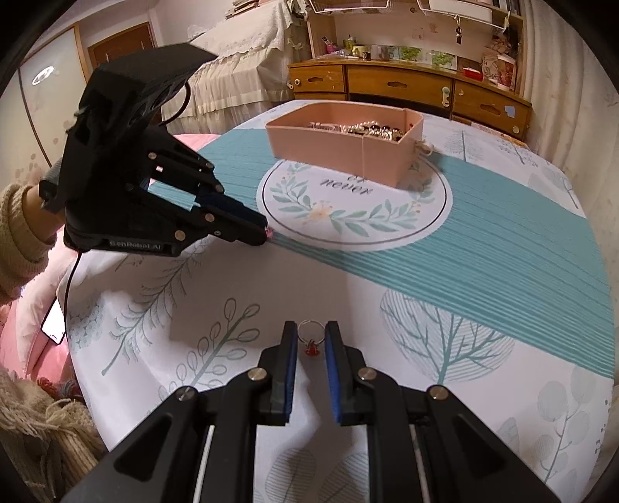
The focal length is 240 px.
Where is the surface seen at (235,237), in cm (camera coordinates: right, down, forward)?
(-5.4, -2.1, 16.4)

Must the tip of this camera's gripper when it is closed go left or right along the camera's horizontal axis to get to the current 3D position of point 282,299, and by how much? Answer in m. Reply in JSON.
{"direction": "left", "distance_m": 0.019}

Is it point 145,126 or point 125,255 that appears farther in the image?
point 125,255

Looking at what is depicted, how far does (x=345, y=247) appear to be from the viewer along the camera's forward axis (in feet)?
0.571

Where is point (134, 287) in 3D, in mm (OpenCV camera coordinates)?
(-170, 20, 182)

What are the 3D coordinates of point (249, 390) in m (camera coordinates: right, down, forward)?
(-0.020, 0.041, 0.069)

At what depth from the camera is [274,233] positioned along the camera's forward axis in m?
0.194

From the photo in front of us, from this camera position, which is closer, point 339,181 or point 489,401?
point 489,401

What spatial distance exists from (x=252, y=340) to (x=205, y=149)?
380mm

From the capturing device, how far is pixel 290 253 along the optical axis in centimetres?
17.7

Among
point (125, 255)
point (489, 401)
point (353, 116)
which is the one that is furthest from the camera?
point (353, 116)

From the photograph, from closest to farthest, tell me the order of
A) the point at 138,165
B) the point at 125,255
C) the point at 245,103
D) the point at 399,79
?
the point at 138,165, the point at 125,255, the point at 399,79, the point at 245,103

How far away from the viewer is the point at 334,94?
3.119 ft

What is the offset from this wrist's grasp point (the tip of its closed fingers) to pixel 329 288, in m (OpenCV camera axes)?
(0.011, -0.022, 0.025)

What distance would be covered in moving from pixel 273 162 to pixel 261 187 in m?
0.058

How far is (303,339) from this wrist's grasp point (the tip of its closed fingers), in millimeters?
7

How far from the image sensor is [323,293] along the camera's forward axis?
0.152m

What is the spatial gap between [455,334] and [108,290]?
1.025 ft

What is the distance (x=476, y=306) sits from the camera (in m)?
0.128

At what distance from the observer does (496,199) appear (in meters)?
0.188

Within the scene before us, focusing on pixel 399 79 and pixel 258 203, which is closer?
pixel 258 203

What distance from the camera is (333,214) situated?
19.8cm

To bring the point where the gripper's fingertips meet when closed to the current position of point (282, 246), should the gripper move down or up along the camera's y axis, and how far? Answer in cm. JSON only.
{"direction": "up", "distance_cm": 5.2}

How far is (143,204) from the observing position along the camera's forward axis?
0.367 ft

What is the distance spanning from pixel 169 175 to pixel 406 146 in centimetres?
21.0

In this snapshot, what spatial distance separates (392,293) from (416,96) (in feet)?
3.379
